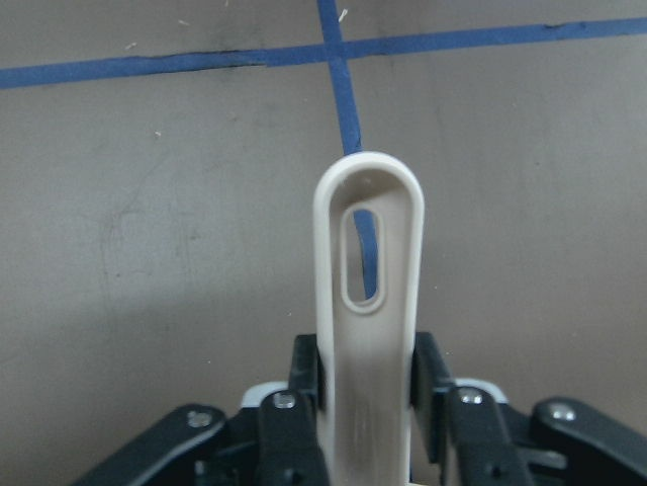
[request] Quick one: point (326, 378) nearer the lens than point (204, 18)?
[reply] yes
